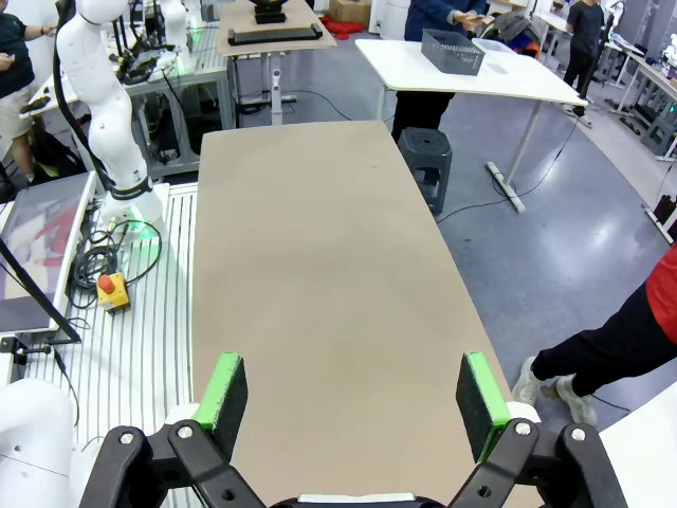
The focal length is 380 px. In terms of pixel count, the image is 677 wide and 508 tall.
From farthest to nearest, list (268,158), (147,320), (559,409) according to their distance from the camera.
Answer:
(559,409) → (268,158) → (147,320)

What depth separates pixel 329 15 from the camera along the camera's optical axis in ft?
13.618

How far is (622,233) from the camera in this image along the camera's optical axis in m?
2.309

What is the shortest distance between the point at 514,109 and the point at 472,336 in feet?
10.792

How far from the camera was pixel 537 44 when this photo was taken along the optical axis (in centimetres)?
348.5

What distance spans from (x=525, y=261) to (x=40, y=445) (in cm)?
227.9

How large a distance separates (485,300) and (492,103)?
2317 mm

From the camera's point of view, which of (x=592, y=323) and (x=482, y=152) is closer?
(x=592, y=323)

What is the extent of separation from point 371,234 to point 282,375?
0.400m

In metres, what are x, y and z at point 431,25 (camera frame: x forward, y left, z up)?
(1.646, -0.459, 1.190)

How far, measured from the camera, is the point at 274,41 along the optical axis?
164.7 centimetres

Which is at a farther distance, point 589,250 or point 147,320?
point 589,250

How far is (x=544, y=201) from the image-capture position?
242.8 centimetres

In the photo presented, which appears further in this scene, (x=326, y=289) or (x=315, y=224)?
(x=315, y=224)

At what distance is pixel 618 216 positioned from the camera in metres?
2.426

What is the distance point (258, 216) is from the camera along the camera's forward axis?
0.923 metres

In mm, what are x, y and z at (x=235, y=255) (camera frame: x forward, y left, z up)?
(846, 236, 15)

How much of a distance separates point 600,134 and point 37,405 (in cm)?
449.9

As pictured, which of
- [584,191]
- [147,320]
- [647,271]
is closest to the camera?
[147,320]

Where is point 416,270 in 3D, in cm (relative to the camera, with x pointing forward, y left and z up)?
(85.3, -17.1, -1.8)

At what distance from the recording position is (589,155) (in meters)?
2.917

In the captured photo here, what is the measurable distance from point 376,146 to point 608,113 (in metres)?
4.307

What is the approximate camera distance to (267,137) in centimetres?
113.4
